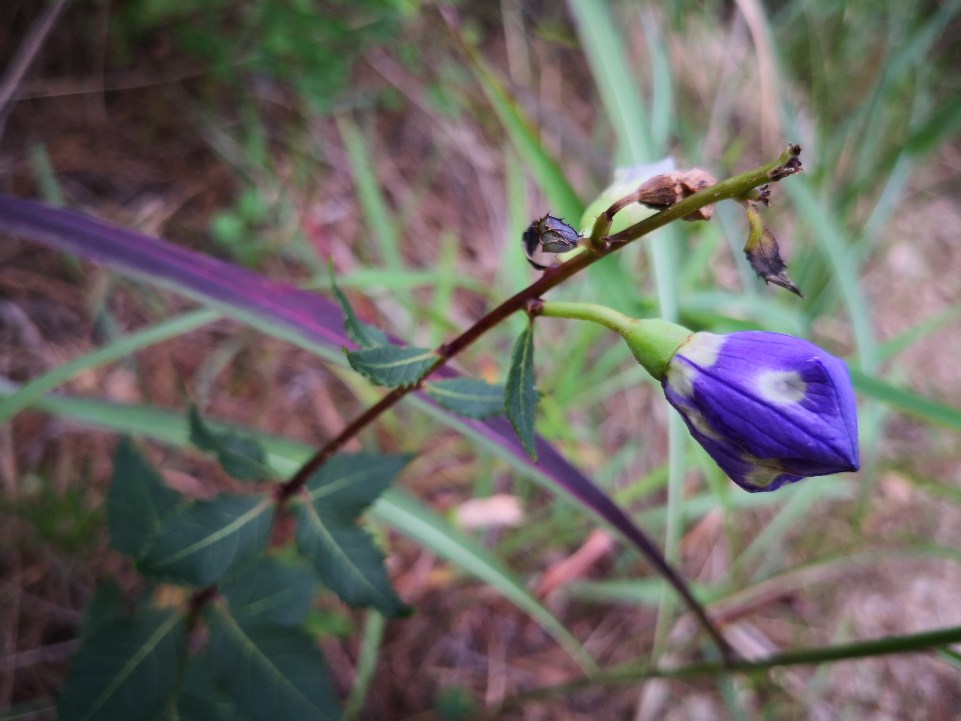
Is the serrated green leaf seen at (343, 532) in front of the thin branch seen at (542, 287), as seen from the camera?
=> No
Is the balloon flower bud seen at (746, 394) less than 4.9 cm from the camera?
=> No
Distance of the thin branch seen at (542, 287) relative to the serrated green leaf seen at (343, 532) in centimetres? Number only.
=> 6.2
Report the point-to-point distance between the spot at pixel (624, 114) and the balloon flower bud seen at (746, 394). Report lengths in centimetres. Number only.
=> 11.5
